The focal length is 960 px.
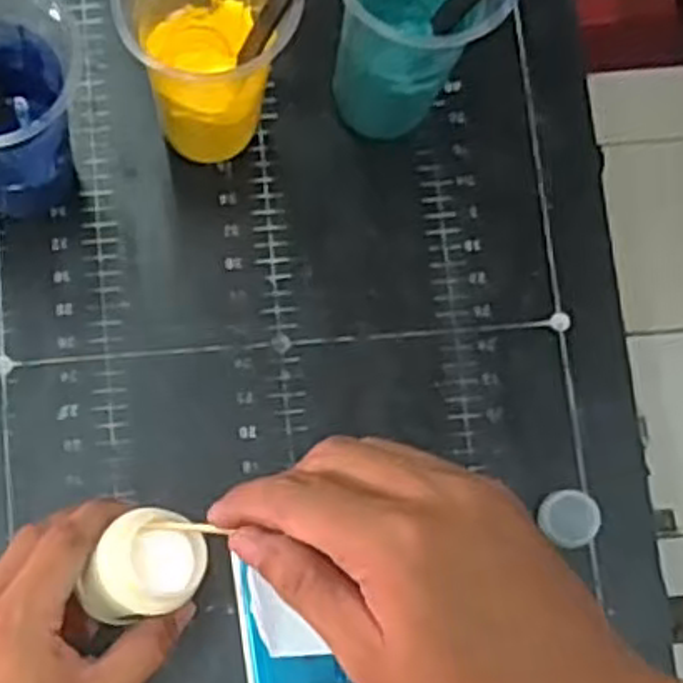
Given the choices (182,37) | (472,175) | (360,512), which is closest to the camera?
(360,512)

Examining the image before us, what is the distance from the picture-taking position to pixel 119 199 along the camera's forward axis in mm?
562

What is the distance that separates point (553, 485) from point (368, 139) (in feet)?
0.743

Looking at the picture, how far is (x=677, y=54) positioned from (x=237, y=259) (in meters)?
0.330

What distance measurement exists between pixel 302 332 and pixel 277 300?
0.023 meters

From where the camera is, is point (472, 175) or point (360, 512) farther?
point (472, 175)

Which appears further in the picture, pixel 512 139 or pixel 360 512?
pixel 512 139

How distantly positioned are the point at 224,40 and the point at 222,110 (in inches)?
1.81

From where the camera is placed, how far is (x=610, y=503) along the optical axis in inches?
21.79

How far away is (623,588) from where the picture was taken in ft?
1.776

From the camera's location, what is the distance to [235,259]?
56.3cm

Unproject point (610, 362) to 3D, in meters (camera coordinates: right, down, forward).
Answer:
(0.146, 0.015, 0.579)

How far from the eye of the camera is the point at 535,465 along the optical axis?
1.819ft

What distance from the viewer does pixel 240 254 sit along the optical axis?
22.23 inches

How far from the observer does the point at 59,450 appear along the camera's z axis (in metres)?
0.515

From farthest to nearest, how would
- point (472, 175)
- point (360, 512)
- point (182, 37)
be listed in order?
point (472, 175)
point (182, 37)
point (360, 512)

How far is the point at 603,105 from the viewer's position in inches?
55.20

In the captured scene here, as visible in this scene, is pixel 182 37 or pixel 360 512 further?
pixel 182 37

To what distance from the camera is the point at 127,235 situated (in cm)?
55.8

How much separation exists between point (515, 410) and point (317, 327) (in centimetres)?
12.1

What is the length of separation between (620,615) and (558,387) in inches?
5.10

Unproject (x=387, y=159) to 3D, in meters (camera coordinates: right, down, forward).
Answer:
(0.022, -0.103, 0.598)

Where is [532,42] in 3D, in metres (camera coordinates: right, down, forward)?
(0.105, -0.170, 0.625)
